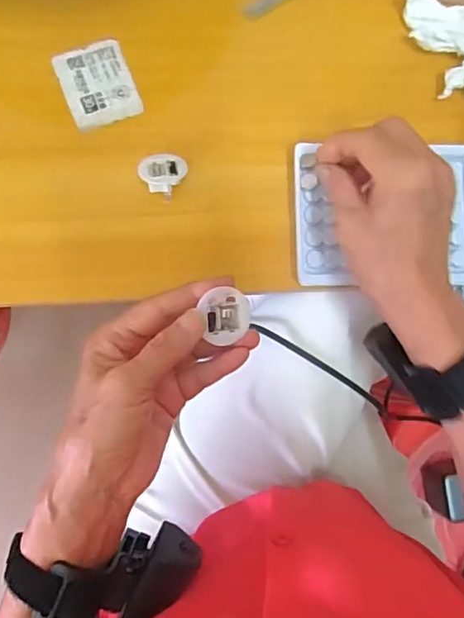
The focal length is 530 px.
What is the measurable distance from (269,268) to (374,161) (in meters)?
0.115

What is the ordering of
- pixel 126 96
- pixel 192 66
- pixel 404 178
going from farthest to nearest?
1. pixel 192 66
2. pixel 126 96
3. pixel 404 178

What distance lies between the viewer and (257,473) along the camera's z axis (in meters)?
0.412

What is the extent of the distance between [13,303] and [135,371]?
0.155 m

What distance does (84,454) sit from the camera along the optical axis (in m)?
0.256

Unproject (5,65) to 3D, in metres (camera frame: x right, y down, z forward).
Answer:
(-0.162, -0.174, 0.384)

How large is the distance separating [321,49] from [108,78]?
16.9 centimetres

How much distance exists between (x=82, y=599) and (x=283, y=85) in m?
0.387

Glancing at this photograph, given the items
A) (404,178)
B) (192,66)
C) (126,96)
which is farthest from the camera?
(192,66)

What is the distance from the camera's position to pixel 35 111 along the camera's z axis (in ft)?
1.288

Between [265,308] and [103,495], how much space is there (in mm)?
201

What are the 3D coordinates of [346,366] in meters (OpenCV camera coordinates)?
(0.088, 0.045, 0.407)

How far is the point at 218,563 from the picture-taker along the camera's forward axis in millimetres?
332

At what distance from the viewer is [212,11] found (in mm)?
427

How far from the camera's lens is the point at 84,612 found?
0.907ft

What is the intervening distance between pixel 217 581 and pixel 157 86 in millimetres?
363

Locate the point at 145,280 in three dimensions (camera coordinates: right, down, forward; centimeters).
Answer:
(-6.5, -2.1, 39.7)

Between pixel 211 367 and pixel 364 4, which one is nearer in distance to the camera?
pixel 211 367

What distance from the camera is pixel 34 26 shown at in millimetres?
395

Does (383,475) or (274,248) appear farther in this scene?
(383,475)

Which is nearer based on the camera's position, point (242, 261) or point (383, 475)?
point (242, 261)

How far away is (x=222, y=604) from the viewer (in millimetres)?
297

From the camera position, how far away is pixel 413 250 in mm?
290
